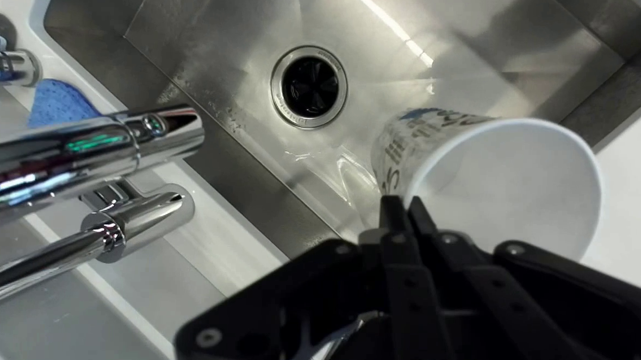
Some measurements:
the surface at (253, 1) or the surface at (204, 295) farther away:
the surface at (253, 1)
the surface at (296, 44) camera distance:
568 millimeters
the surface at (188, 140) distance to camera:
196 millimeters
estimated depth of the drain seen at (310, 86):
578 millimeters
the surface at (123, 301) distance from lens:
426 millimeters
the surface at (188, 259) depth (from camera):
516 millimeters
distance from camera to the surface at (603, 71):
470 millimeters
